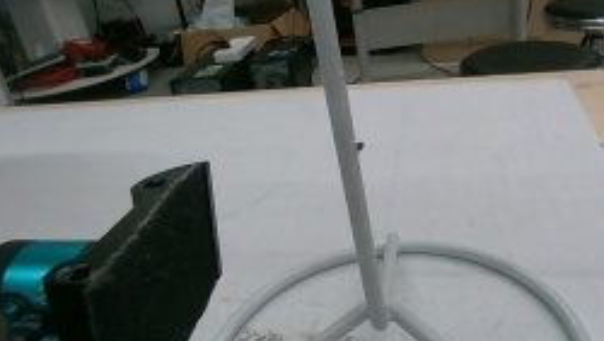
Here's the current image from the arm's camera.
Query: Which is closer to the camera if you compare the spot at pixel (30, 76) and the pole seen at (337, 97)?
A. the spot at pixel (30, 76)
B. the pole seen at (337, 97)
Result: B
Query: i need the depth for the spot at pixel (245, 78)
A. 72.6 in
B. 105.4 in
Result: A
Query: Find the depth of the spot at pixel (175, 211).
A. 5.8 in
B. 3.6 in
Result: B
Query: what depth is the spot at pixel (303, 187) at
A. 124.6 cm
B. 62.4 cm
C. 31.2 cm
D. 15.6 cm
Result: C
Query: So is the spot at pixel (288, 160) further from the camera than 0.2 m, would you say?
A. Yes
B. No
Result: A
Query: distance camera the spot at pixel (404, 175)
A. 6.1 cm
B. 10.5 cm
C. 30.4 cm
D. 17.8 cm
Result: C
